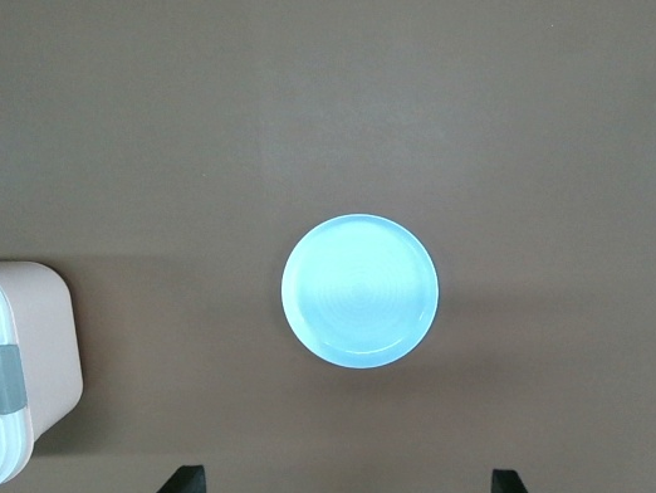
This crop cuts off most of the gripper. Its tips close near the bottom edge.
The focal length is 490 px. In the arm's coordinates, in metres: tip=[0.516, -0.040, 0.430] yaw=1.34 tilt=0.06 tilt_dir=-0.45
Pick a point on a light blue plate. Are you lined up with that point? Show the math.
Light blue plate: pixel (361, 279)
Spot straight below the gripper: (377, 291)
Gap right in the picture ≈ -0.019 m
Gap up in the picture ≈ 0.014 m
Picture right, in the arm's axes = (cos(yaw), sin(yaw)) = (cos(1.34), sin(1.34)) = (0.229, 0.973)
Picture up, in the arm's axes = (-sin(yaw), cos(yaw)) = (-0.973, 0.229)
Move = gap right × picture right + gap up × picture up = -0.019 × (0.229, 0.973) + 0.014 × (-0.973, 0.229) = (-0.018, -0.015) m
New position = tip + move = (0.516, -0.040) + (-0.018, -0.015) = (0.498, -0.055) m
Distance to move = √((-0.018)² + (-0.015)²) = 0.023 m
Lined up (within 0.02 m)? 0.023 ≥ 0.02, so no
